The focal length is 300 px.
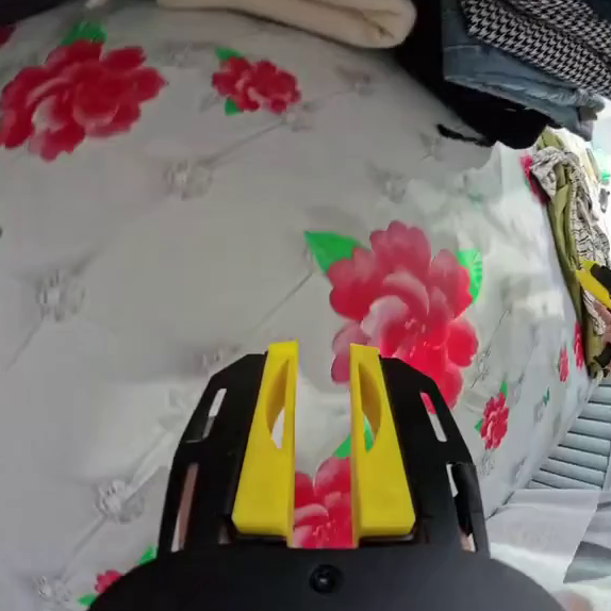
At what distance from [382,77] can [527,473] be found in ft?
2.169

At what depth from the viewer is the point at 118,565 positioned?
0.145 m

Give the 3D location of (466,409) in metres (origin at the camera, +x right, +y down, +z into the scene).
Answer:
(0.190, 0.119, 0.308)

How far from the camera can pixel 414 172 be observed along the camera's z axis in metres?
0.315

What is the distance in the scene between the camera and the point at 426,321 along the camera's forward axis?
0.959 ft

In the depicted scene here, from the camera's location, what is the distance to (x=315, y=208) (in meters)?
0.253

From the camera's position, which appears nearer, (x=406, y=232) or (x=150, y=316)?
(x=150, y=316)

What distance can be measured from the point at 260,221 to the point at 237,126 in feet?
0.299

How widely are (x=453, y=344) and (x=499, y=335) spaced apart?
0.109 metres

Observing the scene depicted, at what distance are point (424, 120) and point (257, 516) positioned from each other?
0.445 metres

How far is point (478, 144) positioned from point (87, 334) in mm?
553

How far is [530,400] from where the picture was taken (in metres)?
0.393

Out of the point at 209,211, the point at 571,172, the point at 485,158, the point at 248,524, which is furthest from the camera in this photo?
the point at 571,172

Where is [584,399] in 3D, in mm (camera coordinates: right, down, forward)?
(783, 238, 584)

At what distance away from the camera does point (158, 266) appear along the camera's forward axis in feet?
0.639

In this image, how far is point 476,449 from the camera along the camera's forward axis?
311 millimetres

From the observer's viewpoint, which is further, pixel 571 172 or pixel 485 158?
pixel 571 172

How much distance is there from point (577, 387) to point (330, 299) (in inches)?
29.45

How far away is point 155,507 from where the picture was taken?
0.551 ft

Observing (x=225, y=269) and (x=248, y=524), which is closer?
(x=248, y=524)

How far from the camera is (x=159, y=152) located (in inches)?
8.01

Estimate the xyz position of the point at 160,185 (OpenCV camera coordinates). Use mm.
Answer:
(-107, -90, 202)

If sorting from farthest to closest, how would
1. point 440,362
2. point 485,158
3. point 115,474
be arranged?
point 485,158
point 440,362
point 115,474
